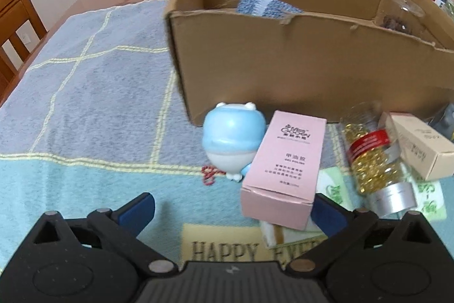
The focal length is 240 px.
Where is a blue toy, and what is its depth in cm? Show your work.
Position in the image: (233, 141)
Endpoints: (216, 167), (245, 103)
Span in the image = √((245 - 216)² + (167 - 103)²) = 70 px
True span ≈ 4.7 cm
Distance from the camera = focal length · true span / span in the image = 240 · 4.7 / 70 = 16.1 cm
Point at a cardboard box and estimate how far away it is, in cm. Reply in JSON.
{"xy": [315, 66], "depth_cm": 14.2}
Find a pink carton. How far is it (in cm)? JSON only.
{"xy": [286, 167], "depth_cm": 13.1}
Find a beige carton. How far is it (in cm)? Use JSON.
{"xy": [424, 149], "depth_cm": 13.5}
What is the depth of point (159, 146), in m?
0.193
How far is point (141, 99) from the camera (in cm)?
21.9
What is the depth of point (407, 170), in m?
0.139
